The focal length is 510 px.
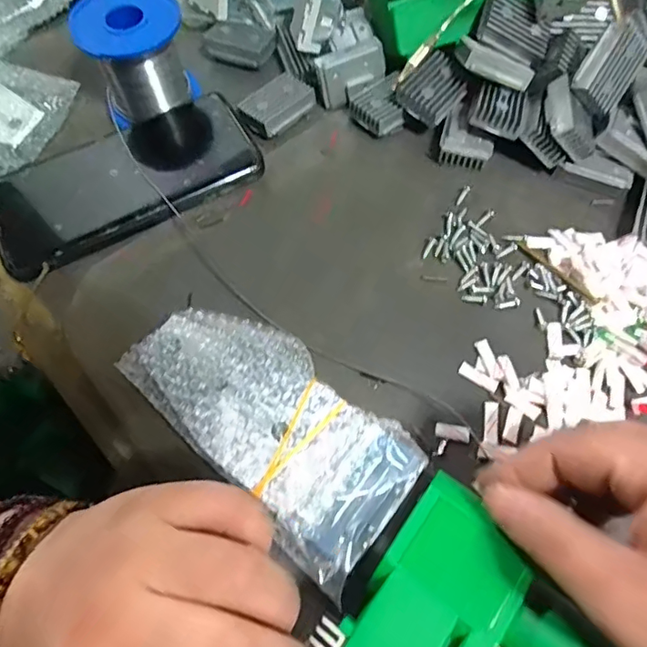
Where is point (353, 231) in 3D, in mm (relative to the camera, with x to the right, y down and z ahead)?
(18, -56, 314)

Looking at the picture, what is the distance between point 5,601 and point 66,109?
298mm

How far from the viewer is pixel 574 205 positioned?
32.5cm

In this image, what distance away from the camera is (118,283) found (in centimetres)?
30.1

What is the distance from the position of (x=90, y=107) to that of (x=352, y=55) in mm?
186

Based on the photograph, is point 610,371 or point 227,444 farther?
point 610,371

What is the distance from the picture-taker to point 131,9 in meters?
0.312

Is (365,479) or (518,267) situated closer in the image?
(365,479)

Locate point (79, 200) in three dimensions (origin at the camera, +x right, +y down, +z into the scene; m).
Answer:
(-0.148, -0.074, 0.312)

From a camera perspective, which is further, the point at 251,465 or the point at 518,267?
the point at 518,267

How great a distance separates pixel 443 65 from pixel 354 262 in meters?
0.150

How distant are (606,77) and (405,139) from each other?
4.81 inches

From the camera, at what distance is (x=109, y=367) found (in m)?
0.280

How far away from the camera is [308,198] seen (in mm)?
324

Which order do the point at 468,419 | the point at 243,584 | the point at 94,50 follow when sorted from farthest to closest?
1. the point at 94,50
2. the point at 468,419
3. the point at 243,584

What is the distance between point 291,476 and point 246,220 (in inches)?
6.41

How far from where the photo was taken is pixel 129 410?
271 mm

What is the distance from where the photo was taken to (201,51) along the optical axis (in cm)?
38.4

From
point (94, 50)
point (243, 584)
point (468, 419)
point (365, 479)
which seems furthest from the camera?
point (94, 50)

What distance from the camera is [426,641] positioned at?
0.186 m

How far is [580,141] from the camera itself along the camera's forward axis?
1.006 feet

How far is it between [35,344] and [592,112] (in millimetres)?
358

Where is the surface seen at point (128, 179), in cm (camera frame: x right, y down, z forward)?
(-12.1, -9.0, 31.9)
